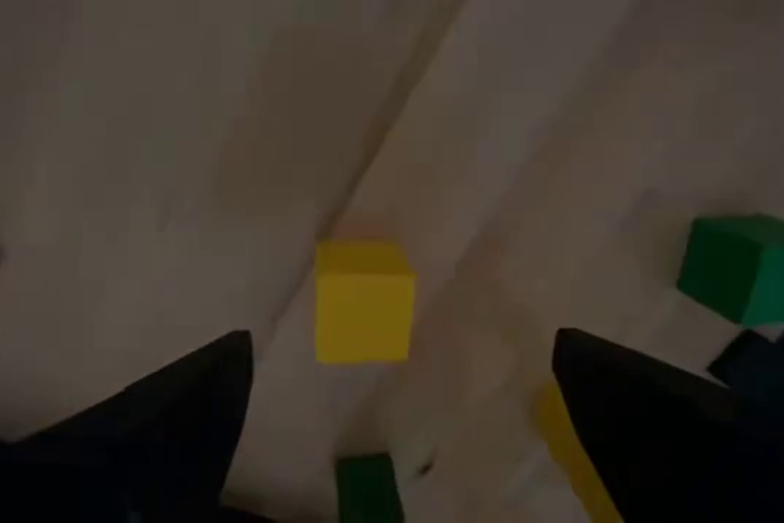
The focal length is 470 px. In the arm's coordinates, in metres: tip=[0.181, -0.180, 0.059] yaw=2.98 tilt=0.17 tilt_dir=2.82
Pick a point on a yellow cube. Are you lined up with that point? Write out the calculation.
Yellow cube: at (366, 278)
Where the gripper would land: (382, 293)
Offset right in the picture ≈ -0.005 m
Offset up in the picture ≈ 0.004 m
Picture right, in the arm's axes = (cos(yaw), sin(yaw)) = (cos(2.98), sin(2.98)) = (-0.987, 0.161)
Picture up, in the arm's axes = (-sin(yaw), cos(yaw)) = (-0.161, -0.987)
Move = offset right × picture right + offset up × picture up = -0.005 × (-0.987, 0.161) + 0.004 × (-0.161, -0.987) = (0.004, -0.005) m
New position = tip + move = (0.181, -0.180) + (0.004, -0.005) = (0.185, -0.185) m
Length of the move = √(0.004² + (-0.005)²) = 0.006 m
Lined up (within 0.02 m)? 0.006 < 0.02, so yes
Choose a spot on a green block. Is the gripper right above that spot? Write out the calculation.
Green block: at (754, 269)
Where the gripper would land: (382, 293)
Offset right in the picture ≈ 0.126 m
Offset up in the picture ≈ -0.001 m
Picture right, in the arm's axes = (cos(yaw), sin(yaw)) = (cos(2.98), sin(2.98)) = (-0.987, 0.161)
Picture up, in the arm's axes = (-sin(yaw), cos(yaw)) = (-0.161, -0.987)
Move = offset right × picture right + offset up × picture up = 0.126 × (-0.987, 0.161) + (-0.001) × (-0.161, -0.987) = (-0.124, 0.021) m
New position = tip + move = (0.181, -0.180) + (-0.124, 0.021) = (0.057, -0.159) m
Length of the move = √((-0.124)² + 0.021²) = 0.126 m
Lined up (within 0.02 m)? 0.126 ≥ 0.02, so no
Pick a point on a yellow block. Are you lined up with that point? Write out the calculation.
Yellow block: at (553, 419)
Where the gripper would land: (382, 293)
Offset right in the picture ≈ 0.077 m
Offset up in the picture ≈ -0.072 m
Picture right, in the arm's axes = (cos(yaw), sin(yaw)) = (cos(2.98), sin(2.98)) = (-0.987, 0.161)
Picture up, in the arm's axes = (-sin(yaw), cos(yaw)) = (-0.161, -0.987)
Move = offset right × picture right + offset up × picture up = 0.077 × (-0.987, 0.161) + (-0.072) × (-0.161, -0.987) = (-0.064, 0.083) m
New position = tip + move = (0.181, -0.180) + (-0.064, 0.083) = (0.117, -0.097) m
Length of the move = √((-0.064)² + 0.083²) = 0.105 m
Lined up (within 0.02 m)? 0.105 ≥ 0.02, so no
